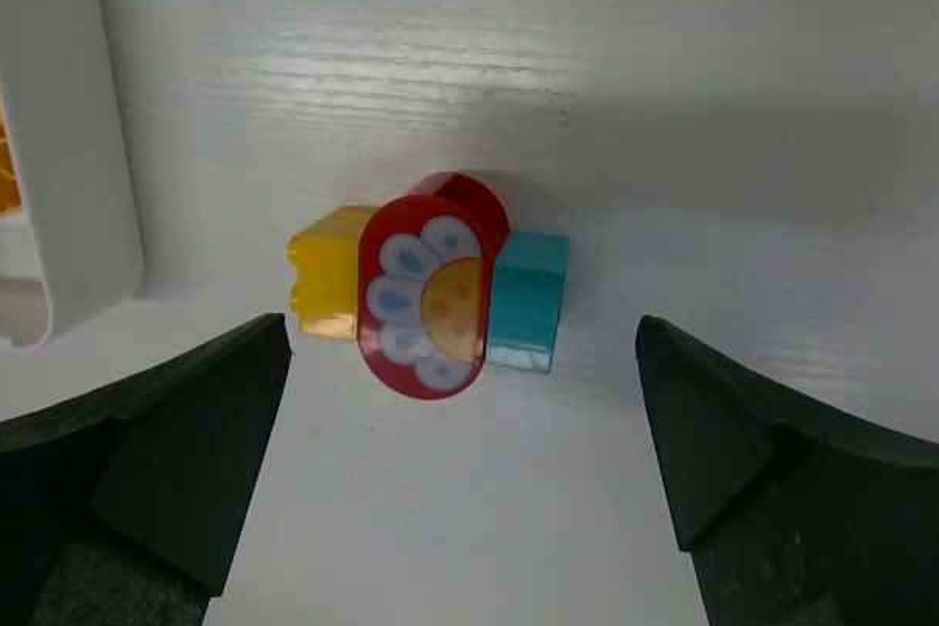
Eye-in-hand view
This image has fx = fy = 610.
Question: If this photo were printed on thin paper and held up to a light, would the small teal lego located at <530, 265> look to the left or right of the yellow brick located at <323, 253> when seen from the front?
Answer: Right.

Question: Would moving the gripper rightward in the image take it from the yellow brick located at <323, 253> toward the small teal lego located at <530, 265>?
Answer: Yes.

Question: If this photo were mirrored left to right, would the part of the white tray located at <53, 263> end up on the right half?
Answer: Yes.

